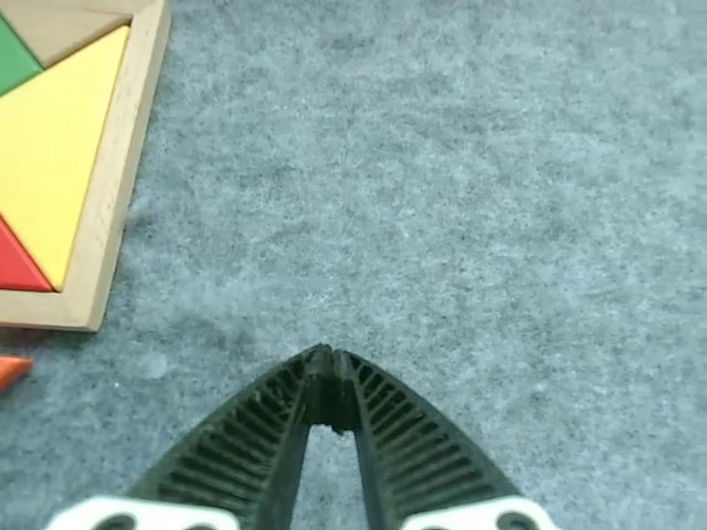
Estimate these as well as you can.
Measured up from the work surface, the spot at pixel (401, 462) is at 5.9 centimeters.
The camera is 15.3 centimeters above the work surface.
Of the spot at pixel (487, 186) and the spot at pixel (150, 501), the spot at pixel (150, 501) is higher.
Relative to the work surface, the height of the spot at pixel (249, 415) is 5.0 centimeters.
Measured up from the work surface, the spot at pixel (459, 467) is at 6.0 centimeters.
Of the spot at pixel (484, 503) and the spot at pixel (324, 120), the spot at pixel (324, 120) is lower.
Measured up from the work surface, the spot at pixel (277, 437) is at 5.3 centimeters.
